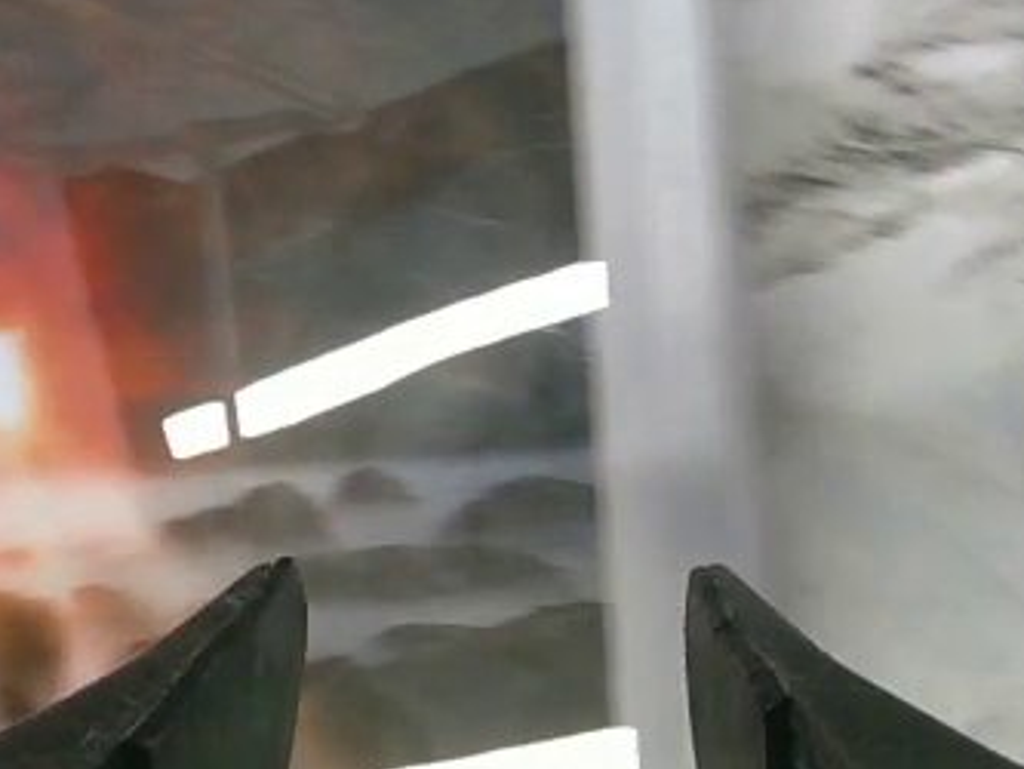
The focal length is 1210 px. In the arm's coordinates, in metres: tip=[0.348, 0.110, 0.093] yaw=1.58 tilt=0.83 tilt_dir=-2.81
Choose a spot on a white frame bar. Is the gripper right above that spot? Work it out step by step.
White frame bar: at (674, 432)
Spot straight below the gripper: (646, 507)
Error right in the image ≈ 0.005 m
Error up in the image ≈ 0.014 m
Image right, in the arm's axes = (cos(yaw), sin(yaw)) = (cos(1.58), sin(1.58)) = (-0.009, 1.000)
Image up, in the arm's axes = (-sin(yaw), cos(yaw)) = (-1.000, -0.009)
Move = error right × image right + error up × image up = 0.005 × (-0.009, 1.000) + 0.014 × (-1.000, -0.009) = (-0.014, 0.005) m
Goal = tip + move = (0.348, 0.110) + (-0.014, 0.005) = (0.334, 0.115) m
Length of the move = √((-0.014)² + 0.005²) = 0.015 m
Lined up (within 0.02 m)? 0.015 < 0.02, so yes
